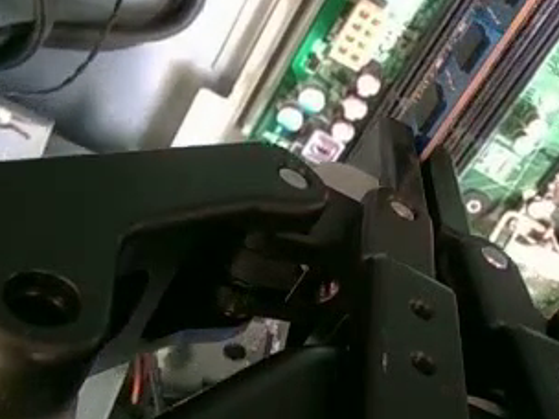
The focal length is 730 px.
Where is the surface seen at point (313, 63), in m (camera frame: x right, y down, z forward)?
(0.011, -0.047, 0.231)

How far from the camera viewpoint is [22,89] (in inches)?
10.41

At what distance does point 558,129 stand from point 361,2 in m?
0.081

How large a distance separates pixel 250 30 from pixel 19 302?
0.603ft

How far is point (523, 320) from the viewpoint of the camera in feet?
0.346

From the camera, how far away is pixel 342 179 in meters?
0.133

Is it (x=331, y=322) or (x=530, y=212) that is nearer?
(x=331, y=322)

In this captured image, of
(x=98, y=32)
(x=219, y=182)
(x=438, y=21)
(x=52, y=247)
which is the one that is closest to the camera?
(x=52, y=247)

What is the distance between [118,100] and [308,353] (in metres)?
0.194

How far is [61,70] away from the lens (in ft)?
0.850

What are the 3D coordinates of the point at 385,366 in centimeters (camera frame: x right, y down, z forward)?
(1.2, 1.7, 7.8)

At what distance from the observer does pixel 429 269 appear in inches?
4.17

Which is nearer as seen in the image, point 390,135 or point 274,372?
point 274,372

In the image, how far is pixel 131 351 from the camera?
99 mm

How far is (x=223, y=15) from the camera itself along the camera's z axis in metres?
0.243

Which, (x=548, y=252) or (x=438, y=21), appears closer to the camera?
(x=438, y=21)

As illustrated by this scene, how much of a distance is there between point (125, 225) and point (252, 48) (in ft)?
0.551

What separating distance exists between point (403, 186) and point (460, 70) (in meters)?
0.099

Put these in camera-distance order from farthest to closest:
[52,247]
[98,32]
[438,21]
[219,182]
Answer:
[98,32], [438,21], [219,182], [52,247]

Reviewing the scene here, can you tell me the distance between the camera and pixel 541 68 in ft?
0.736

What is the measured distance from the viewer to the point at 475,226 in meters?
0.255

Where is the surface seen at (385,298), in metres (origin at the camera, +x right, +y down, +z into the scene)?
(0.013, 0.011, 0.090)

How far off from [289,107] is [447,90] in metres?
0.051
